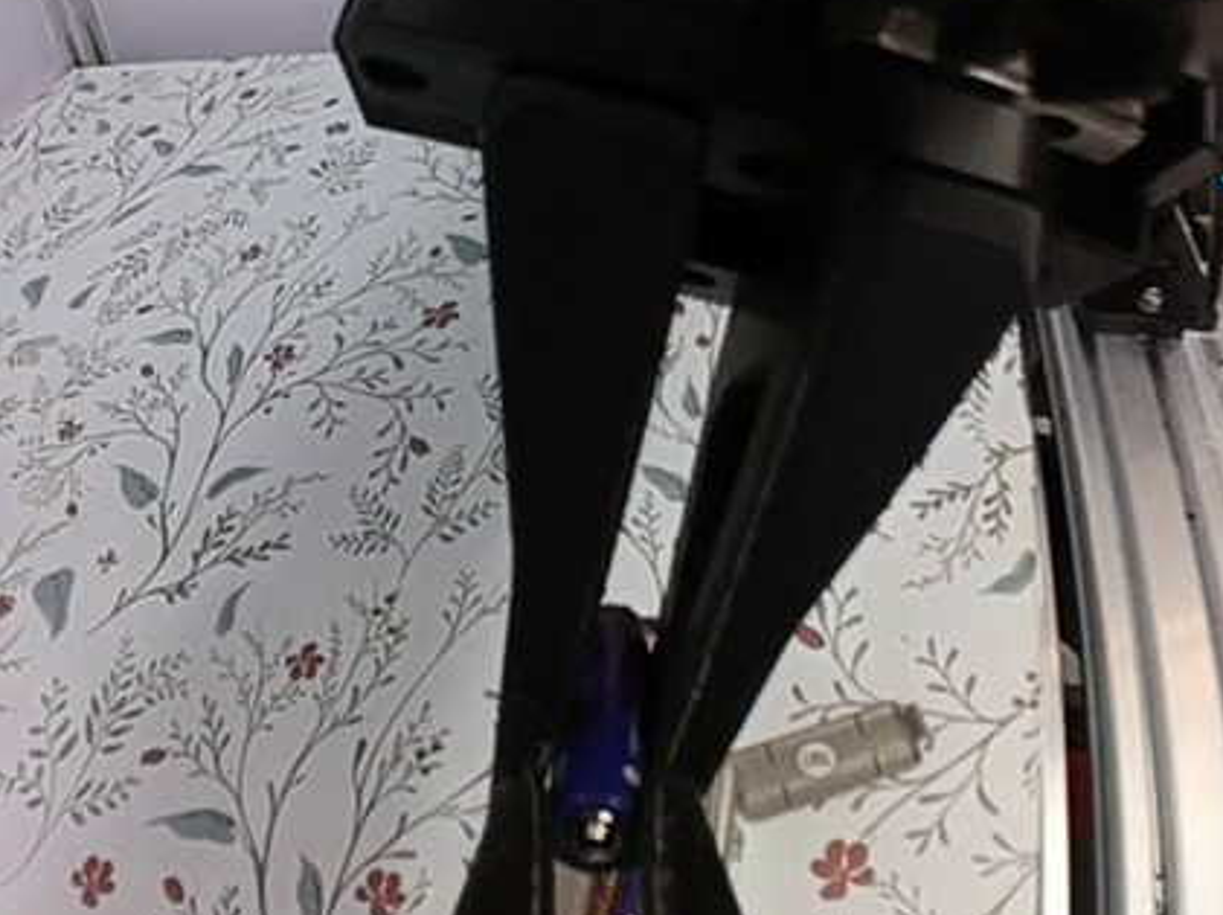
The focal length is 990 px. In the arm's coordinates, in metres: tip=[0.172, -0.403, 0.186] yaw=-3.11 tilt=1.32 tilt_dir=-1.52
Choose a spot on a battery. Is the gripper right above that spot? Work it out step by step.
Battery: pixel (594, 756)
Spot straight below the gripper: (594, 818)
Error right in the picture ≈ 0.000 m
Error up in the picture ≈ 0.004 m
Picture right, in the arm's axes = (cos(yaw), sin(yaw)) = (cos(-3.11), sin(-3.11)) = (-1.000, -0.032)
Picture up, in the arm's axes = (-sin(yaw), cos(yaw)) = (0.032, -1.000)
Move = error right × picture right + error up × picture up = 0.000 × (-1.000, -0.032) + 0.004 × (0.032, -1.000) = (0.000, -0.004) m
New position = tip + move = (0.172, -0.403) + (0.000, -0.004) = (0.172, -0.407) m
Distance to move = √(0.000² + (-0.004)²) = 0.004 m
Lined up (within 0.02 m)? 0.004 < 0.02, so yes
